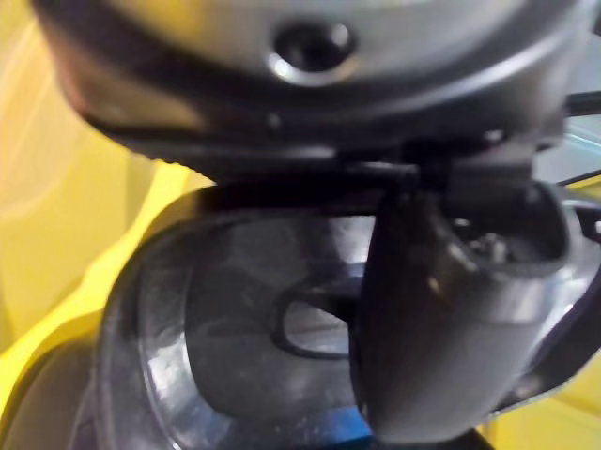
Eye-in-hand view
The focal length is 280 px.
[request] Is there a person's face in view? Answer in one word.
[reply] No
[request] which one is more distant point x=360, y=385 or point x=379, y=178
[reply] Farther: point x=360, y=385
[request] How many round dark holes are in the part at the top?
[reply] Just one
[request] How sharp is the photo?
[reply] Somewhat blurry
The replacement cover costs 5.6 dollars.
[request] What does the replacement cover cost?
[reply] The replacement cover costs 5.6 dollars.
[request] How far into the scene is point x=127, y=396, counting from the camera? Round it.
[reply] 8 cm, roughly.
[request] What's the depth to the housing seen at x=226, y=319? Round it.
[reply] I'd estimate 10 cm.
